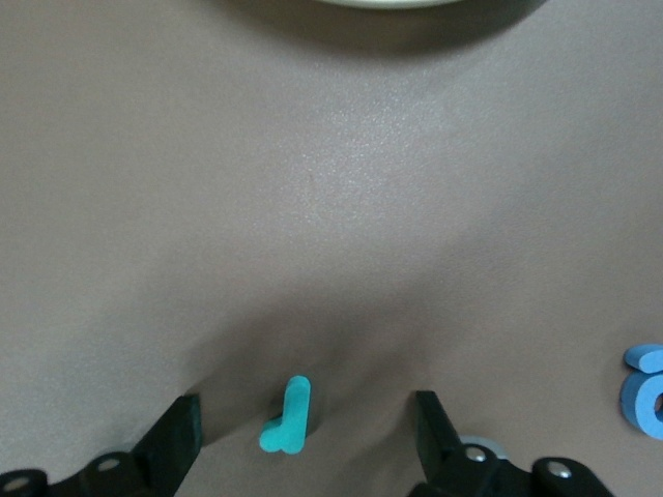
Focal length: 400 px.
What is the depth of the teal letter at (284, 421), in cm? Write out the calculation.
Real size ≈ 2.4 cm
Edge pixels: (281, 450), (289, 380)
Apparent size = √((289 - 281)² + (450 - 380)²) = 70 px
Distance = focal length × real size / apparent size = 400 × 2.4 / 70 = 13.7 cm
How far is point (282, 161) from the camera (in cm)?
14.6
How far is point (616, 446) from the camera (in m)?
0.15
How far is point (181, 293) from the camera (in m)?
0.15
